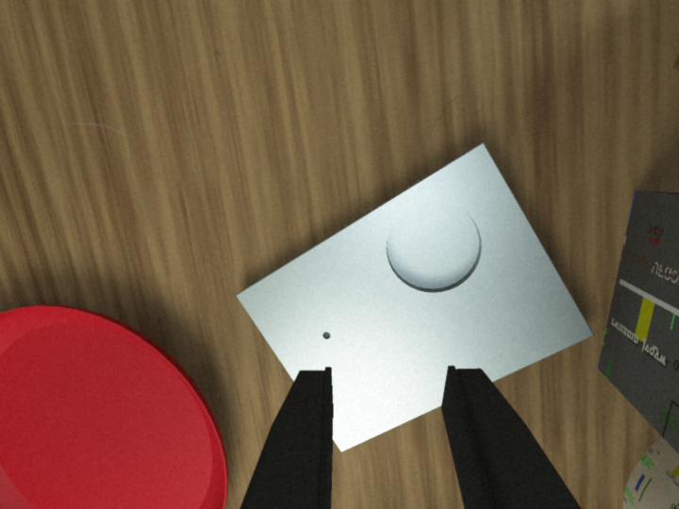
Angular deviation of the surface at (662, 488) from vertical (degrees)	2 deg
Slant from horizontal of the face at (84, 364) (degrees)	0 deg
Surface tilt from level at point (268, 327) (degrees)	0 deg
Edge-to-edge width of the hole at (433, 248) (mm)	47 millimetres
